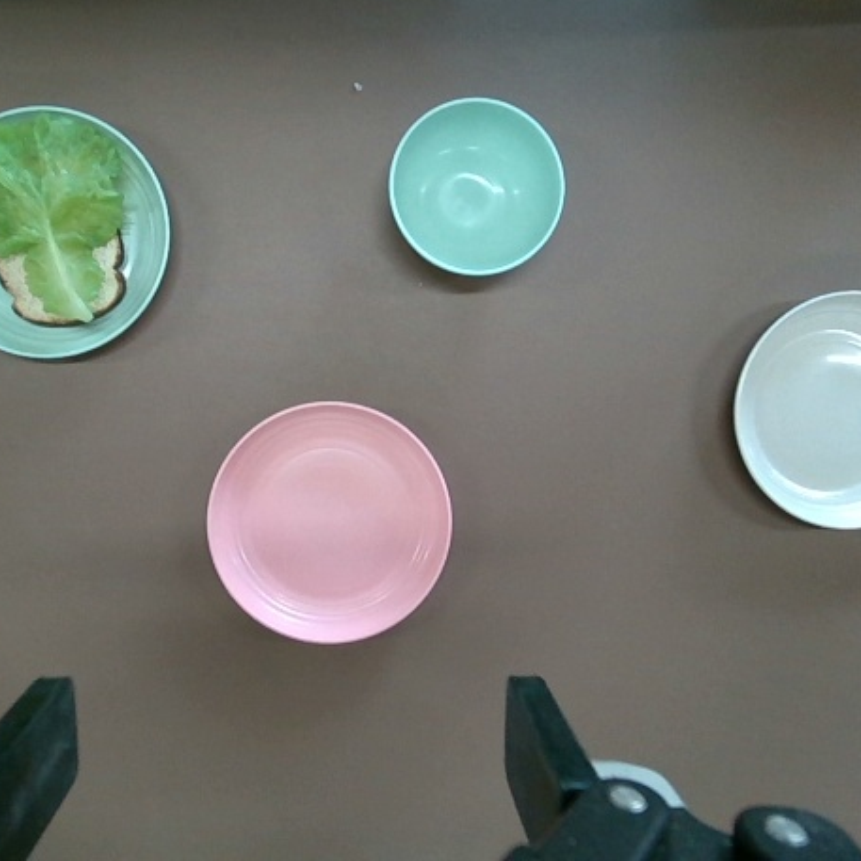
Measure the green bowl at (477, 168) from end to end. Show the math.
Real size: about 13.8 cm
Edge pixels: (477, 98), (477, 276)
Size in the image = 276 - 98 = 178 px
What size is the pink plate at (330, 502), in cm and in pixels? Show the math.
Real size: about 19.9 cm
Edge pixels: (208, 523), (451, 523)
Size in the image = 451 - 208 = 243 px
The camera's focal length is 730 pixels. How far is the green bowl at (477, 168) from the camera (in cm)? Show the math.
Depth = focal length * real size / size in the image = 730 * 13.8 / 178 = 56.6 cm
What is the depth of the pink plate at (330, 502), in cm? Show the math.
Depth = focal length * real size / size in the image = 730 * 19.9 / 243 = 59.8 cm
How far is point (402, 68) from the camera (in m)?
0.605
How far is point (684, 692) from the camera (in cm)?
62.9
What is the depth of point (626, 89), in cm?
61.0
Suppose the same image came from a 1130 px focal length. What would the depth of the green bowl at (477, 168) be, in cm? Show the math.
Depth = focal length * real size / size in the image = 1130 * 13.8 / 178 = 87.6 cm
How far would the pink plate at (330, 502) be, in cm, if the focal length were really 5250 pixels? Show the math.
Depth = focal length * real size / size in the image = 5250 * 19.9 / 243 = 429.9 cm
